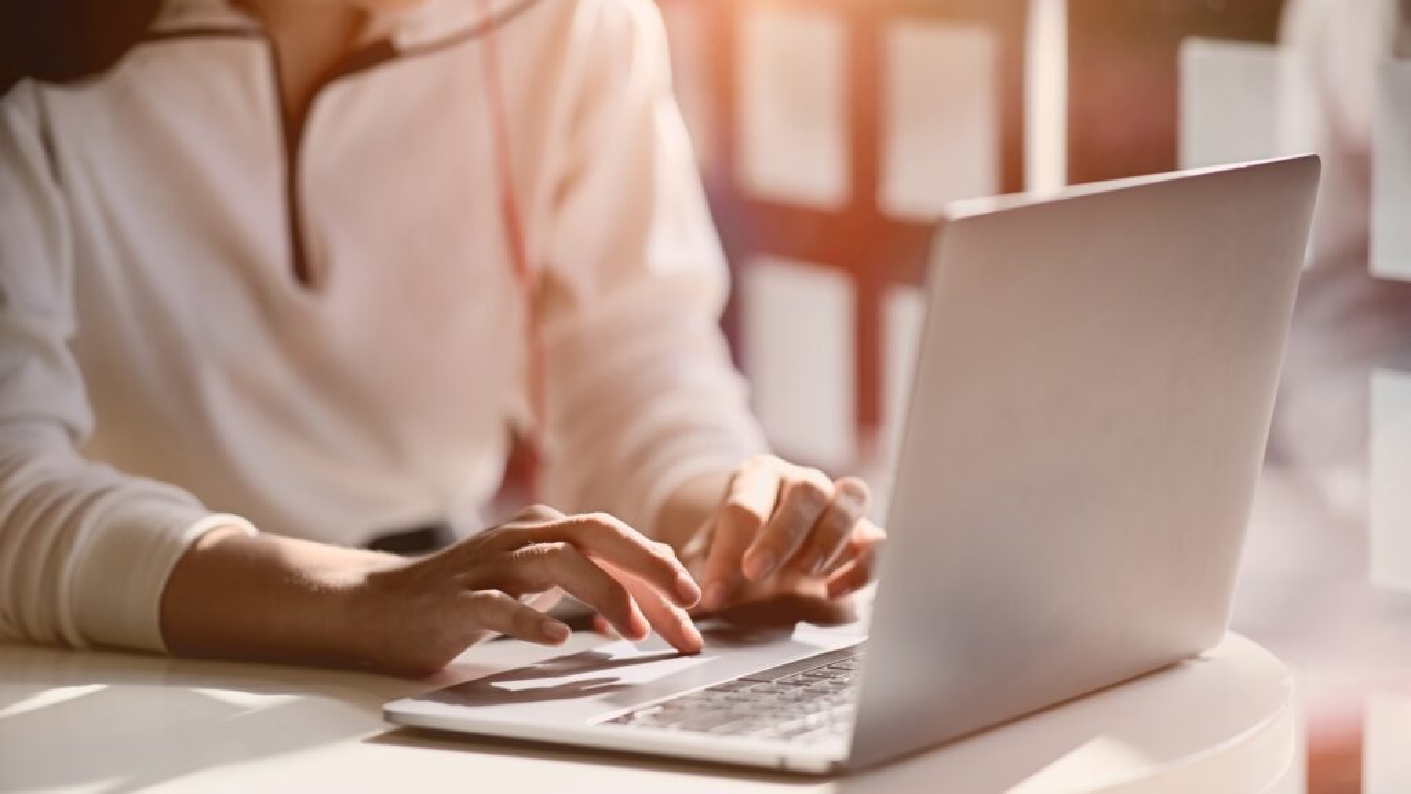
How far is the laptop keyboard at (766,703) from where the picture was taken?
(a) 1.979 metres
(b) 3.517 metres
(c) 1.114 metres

c

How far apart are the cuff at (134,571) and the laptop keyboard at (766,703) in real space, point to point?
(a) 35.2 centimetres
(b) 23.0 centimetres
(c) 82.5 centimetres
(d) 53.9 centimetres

a

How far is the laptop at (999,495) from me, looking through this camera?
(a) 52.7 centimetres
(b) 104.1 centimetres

b

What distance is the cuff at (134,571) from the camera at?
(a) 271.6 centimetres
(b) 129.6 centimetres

b

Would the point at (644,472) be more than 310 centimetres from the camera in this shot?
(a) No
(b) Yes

a

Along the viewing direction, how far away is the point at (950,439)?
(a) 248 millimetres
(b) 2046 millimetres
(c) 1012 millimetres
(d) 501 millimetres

c

